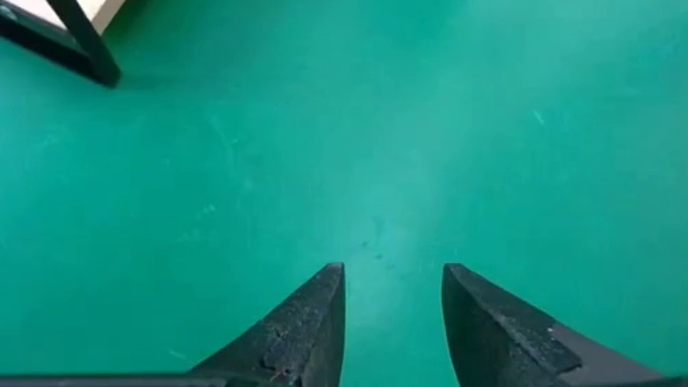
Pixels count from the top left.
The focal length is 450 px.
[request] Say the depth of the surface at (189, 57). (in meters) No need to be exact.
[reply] 0.26
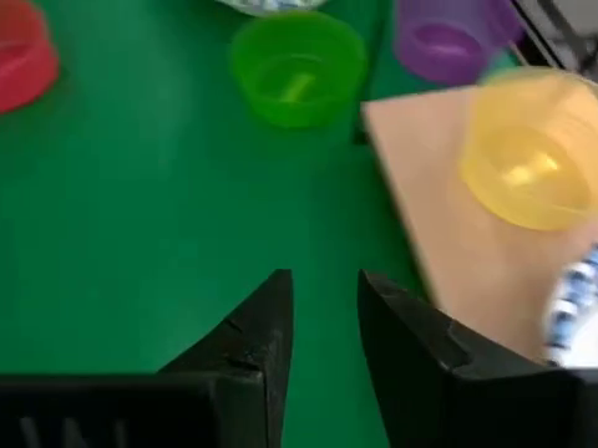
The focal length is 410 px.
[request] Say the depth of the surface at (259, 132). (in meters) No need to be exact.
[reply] 0.35
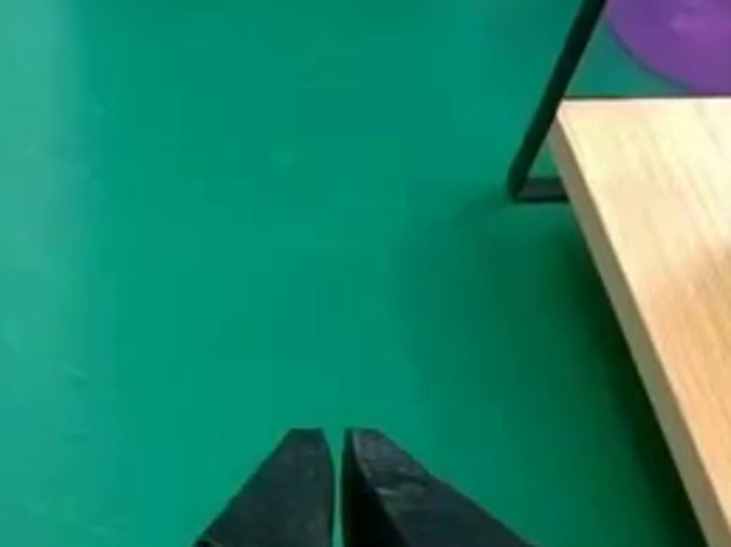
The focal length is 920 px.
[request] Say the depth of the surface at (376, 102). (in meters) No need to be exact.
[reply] 0.37
